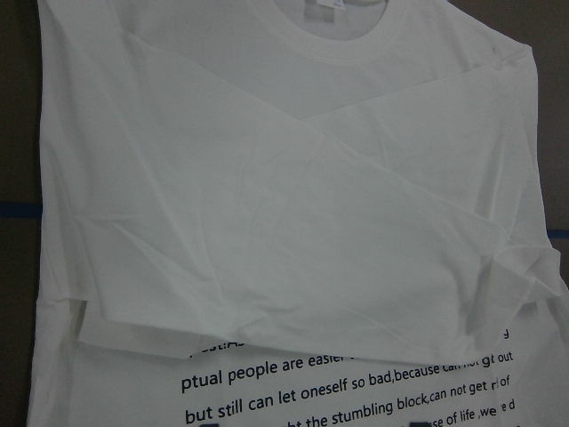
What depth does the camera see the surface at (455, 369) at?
around 37 cm

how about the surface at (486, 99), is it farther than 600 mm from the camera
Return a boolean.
false

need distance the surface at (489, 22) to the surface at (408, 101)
around 18 cm

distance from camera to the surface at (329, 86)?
around 38 cm

